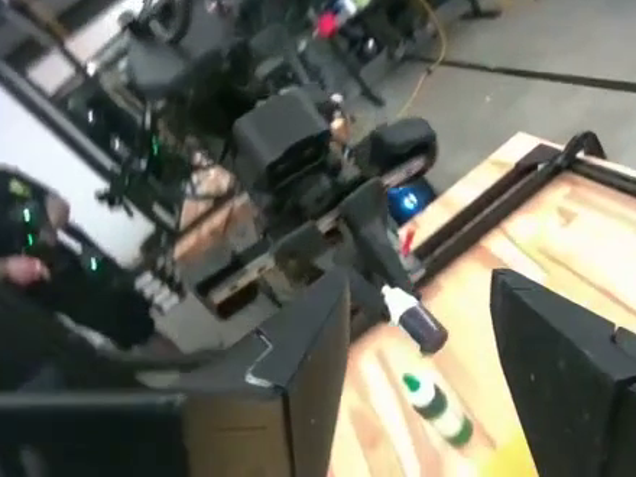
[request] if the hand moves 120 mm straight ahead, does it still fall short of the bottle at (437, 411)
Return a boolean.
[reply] True
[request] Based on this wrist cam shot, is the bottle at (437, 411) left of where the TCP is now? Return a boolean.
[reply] False
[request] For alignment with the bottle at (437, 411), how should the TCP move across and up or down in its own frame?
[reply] 44 mm to the right; 309 mm down
